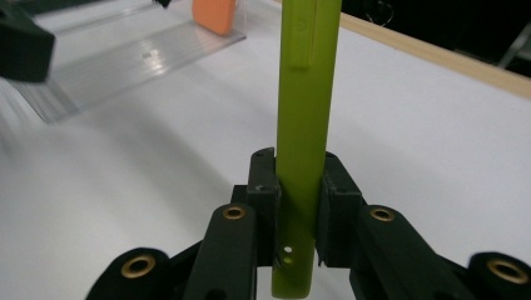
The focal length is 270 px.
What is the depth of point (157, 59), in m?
0.329
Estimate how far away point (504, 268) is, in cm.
5.3
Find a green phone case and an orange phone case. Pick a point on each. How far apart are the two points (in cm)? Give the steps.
Green phone case: pixel (311, 15), depth ≈ 6.5 cm
Orange phone case: pixel (219, 16), depth ≈ 35.7 cm
Gap across the image ≈ 16.0 cm
Depth gap = 35.7 − 6.5 = 29.2 cm
Straight-line distance = √(gap across the image² + depth gap²) = √(16.0² + 29.2²) = 33.3 cm
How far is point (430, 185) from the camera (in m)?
0.211
